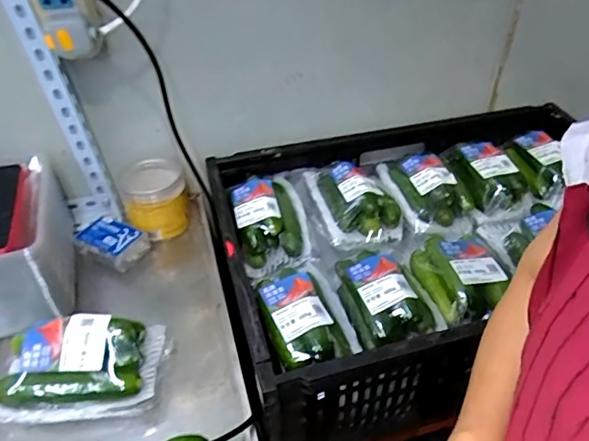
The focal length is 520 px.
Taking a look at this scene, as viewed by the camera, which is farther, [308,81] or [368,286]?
[308,81]

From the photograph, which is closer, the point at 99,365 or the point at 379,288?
the point at 99,365

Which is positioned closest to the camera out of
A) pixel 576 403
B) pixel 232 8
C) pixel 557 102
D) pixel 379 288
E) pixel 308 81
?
pixel 576 403

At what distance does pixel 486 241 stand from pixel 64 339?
0.531 metres

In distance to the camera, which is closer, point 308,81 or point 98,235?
point 98,235

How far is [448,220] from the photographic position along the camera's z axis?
73.9 centimetres

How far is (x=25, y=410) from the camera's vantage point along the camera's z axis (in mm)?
518

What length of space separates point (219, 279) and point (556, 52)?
0.634 m

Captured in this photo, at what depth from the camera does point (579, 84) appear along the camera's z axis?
85.3 cm

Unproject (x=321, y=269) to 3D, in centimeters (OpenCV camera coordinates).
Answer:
(3.5, 6.4, 67.1)

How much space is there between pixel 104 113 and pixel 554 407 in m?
0.652

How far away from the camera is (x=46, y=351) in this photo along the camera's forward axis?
52.7cm

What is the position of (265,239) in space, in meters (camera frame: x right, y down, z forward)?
(-0.037, 0.025, 0.686)

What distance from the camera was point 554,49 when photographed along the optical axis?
2.662 ft

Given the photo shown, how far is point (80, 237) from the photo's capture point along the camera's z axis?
71.4 centimetres

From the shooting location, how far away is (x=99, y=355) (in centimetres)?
53.0

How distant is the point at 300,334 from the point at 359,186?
0.250 metres

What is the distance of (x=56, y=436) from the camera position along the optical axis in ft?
1.784

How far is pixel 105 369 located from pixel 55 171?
33.4 cm

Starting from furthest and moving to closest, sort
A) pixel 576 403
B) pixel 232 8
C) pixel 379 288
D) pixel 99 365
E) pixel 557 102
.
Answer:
pixel 557 102 > pixel 232 8 > pixel 379 288 > pixel 99 365 > pixel 576 403

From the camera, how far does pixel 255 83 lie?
77.7 cm

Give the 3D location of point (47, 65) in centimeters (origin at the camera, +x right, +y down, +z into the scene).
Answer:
(-29.5, -18.6, 64.9)

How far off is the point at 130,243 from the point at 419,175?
0.416 meters
